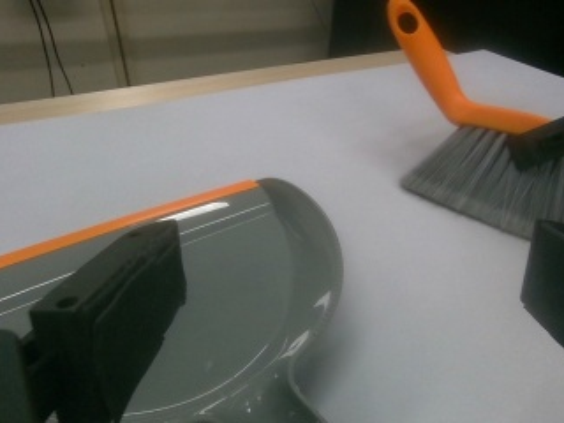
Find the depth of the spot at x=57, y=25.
About 116.8 cm.
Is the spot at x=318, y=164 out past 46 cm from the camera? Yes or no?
No.
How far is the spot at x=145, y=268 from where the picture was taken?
About 7.5 cm.
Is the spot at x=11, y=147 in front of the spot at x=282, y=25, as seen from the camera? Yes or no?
Yes.
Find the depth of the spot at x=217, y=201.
About 25.2 cm.
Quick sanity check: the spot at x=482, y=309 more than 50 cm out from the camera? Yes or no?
No.
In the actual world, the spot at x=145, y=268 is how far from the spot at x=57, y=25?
About 137.7 cm.
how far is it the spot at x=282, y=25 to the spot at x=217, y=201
About 148.2 cm.
